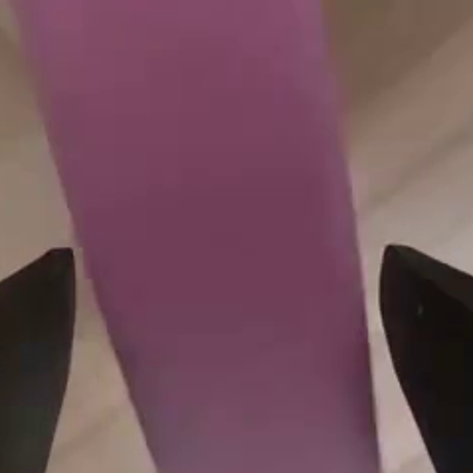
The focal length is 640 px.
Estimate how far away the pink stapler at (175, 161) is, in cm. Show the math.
True size: about 3.2 cm
Opposite edges: (63, 178), (341, 138)
Apparent size = sqrt((341 - 63)^2 + (178 - 138)^2) = 281 px
Depth = focal length * true size / apparent size = 640 * 3.2 / 281 = 7.3 cm
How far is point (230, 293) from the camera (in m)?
0.077
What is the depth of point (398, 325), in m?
0.097
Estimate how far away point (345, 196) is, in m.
0.078
